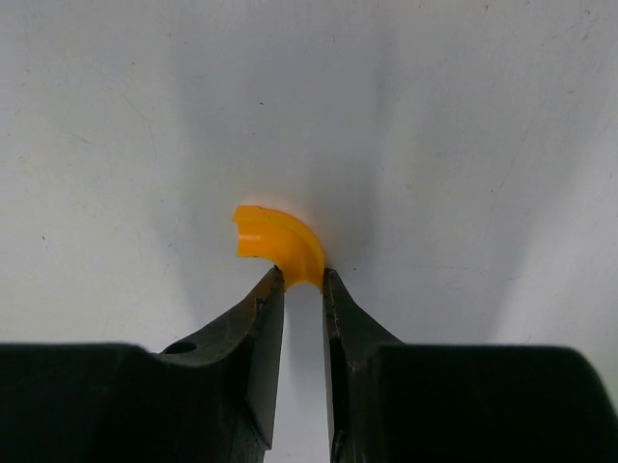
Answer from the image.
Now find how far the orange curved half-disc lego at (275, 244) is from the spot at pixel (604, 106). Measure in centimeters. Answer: 11.2
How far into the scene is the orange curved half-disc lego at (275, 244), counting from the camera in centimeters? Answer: 13.9
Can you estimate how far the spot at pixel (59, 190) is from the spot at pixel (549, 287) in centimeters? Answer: 18.8
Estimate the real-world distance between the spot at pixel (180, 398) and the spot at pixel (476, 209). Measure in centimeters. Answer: 11.4
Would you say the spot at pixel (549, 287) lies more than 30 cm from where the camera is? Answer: no
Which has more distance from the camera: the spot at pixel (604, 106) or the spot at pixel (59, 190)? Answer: spot at pixel (59, 190)
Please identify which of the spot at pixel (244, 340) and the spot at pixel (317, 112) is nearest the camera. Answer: spot at pixel (244, 340)
